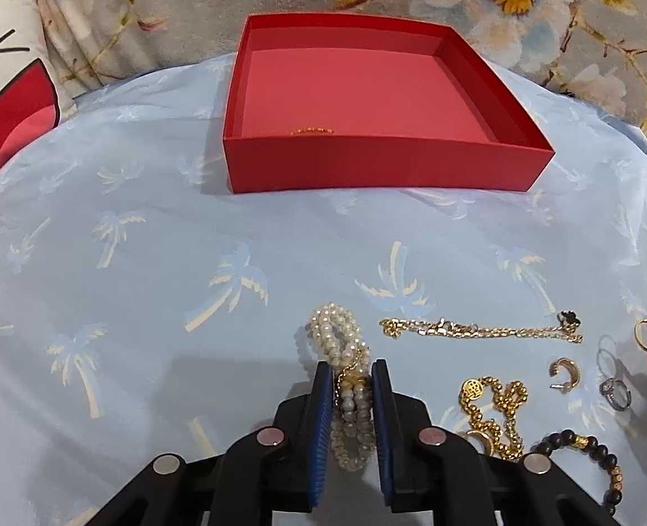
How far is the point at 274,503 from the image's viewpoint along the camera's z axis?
0.065 meters

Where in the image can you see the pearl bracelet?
[345,360]

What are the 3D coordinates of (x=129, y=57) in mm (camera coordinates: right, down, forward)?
(-271, -284, 356)

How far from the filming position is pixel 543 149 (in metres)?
0.212

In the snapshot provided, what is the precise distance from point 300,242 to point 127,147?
203mm

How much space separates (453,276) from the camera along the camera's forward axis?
0.595ft

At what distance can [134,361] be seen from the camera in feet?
0.449

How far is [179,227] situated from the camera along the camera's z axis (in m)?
0.200

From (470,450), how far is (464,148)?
0.645 ft

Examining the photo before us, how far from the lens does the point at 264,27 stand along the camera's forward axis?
31.9 centimetres

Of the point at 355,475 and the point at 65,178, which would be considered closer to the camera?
the point at 355,475

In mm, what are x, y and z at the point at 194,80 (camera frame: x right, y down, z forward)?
(-149, -208, 332)

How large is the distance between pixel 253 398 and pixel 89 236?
0.163 meters

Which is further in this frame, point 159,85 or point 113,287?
point 159,85

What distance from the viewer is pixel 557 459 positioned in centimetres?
10.7

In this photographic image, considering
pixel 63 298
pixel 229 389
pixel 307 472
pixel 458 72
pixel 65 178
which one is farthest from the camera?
pixel 458 72

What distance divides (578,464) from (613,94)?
561 millimetres

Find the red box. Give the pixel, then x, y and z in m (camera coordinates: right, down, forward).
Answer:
[373,165], at (0.032, -0.064, 0.216)

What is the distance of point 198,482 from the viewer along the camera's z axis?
0.217 feet
